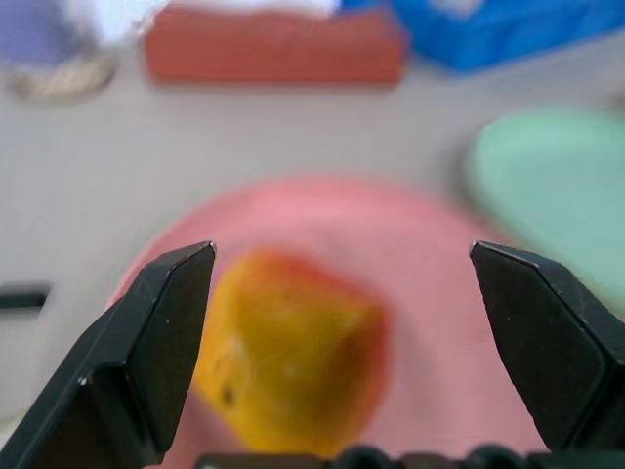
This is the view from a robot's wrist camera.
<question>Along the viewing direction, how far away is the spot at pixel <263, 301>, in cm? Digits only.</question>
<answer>12.9</answer>
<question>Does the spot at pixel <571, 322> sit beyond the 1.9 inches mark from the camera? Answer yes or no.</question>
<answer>yes</answer>
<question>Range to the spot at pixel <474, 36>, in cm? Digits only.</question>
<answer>37.2</answer>
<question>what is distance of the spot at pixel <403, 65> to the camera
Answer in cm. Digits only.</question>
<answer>36.2</answer>
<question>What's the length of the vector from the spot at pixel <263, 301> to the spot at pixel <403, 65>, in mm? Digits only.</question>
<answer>313</answer>
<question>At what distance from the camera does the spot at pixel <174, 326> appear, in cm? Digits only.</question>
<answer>7.4</answer>
